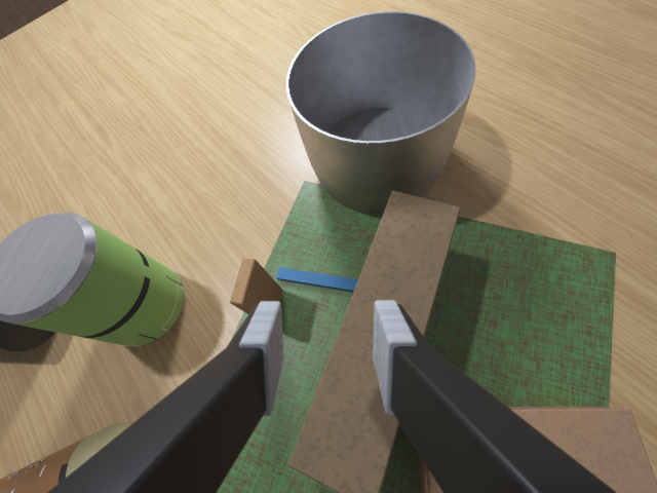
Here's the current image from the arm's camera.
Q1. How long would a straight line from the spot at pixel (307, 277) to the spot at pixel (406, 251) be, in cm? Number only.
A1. 10.4

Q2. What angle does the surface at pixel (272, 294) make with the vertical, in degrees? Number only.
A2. 0

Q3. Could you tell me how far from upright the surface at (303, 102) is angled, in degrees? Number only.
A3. 2

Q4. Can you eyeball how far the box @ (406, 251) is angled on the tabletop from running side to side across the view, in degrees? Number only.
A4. 68

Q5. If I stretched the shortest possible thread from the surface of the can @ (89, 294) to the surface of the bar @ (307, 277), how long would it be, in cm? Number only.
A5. 8.5

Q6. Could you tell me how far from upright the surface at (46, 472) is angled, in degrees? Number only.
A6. 60

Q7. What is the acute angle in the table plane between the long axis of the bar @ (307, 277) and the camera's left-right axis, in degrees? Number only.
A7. 12

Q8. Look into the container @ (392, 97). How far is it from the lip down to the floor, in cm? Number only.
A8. 9.3

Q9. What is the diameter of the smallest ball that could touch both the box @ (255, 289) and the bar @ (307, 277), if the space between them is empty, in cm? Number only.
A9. 0.8

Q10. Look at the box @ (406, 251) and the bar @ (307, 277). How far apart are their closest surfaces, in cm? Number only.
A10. 0.9

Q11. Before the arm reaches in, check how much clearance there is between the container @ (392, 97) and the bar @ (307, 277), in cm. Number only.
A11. 6.6

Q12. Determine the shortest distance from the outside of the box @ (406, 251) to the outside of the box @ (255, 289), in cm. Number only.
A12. 6.4

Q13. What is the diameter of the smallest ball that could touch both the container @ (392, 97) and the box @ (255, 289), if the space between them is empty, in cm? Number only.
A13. 9.2

